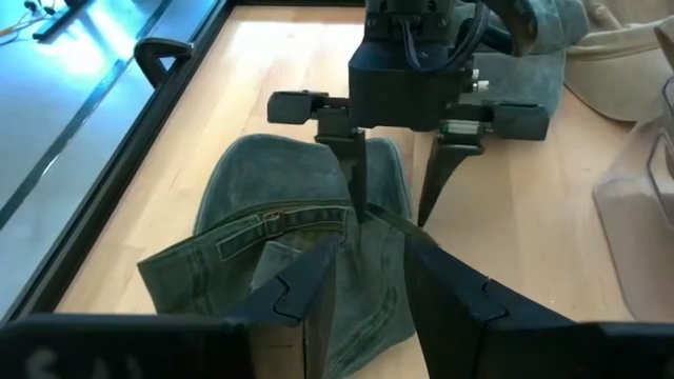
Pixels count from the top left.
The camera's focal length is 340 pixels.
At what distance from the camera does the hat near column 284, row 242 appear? ~29.1 centimetres
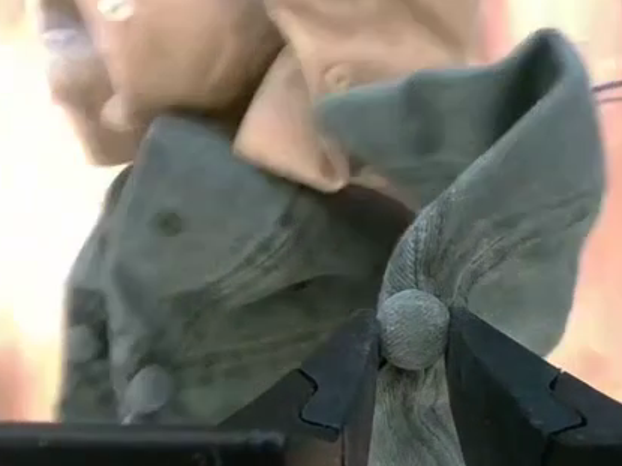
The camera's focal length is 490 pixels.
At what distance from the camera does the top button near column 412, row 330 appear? ~9.3 centimetres
